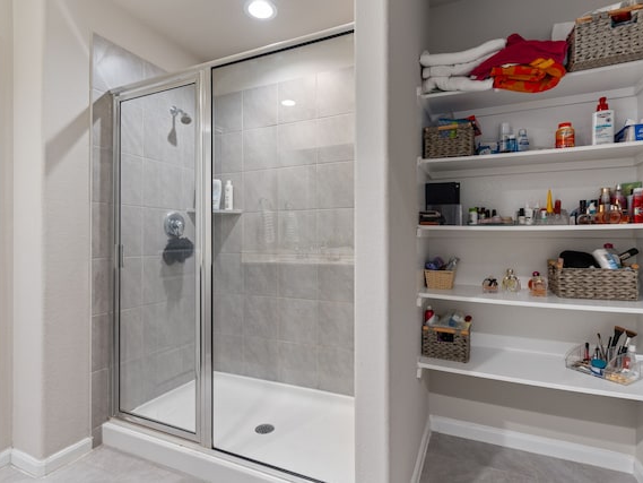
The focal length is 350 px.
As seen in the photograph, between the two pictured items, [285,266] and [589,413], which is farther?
[285,266]

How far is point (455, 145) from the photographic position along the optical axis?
1717 mm

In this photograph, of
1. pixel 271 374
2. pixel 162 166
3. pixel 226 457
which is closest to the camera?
pixel 226 457

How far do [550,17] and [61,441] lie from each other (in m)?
3.26

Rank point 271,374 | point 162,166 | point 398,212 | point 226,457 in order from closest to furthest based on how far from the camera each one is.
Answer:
point 398,212
point 226,457
point 162,166
point 271,374

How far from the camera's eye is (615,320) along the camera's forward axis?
5.52 ft

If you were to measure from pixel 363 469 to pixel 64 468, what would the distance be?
60.2 inches

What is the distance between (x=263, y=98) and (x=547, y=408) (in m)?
2.31

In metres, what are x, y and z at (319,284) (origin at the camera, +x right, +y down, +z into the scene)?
(-0.01, 0.28, 2.28)

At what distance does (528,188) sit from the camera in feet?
5.96

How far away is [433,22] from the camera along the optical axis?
2058 millimetres

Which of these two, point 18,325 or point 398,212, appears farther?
point 18,325

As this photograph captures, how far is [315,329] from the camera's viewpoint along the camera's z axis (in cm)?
231

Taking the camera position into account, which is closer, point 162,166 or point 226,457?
point 226,457

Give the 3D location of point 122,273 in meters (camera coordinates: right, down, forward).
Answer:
(-1.14, 0.18, 2.04)

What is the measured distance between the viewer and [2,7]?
1.76m

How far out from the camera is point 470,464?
5.69 ft

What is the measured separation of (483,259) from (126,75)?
2337 millimetres

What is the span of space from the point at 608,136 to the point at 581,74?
0.29 meters

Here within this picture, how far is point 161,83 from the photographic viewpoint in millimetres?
1923

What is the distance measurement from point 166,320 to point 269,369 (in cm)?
79

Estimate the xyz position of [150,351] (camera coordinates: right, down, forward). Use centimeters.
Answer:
(-99, 64, 207)

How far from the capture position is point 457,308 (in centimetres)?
201
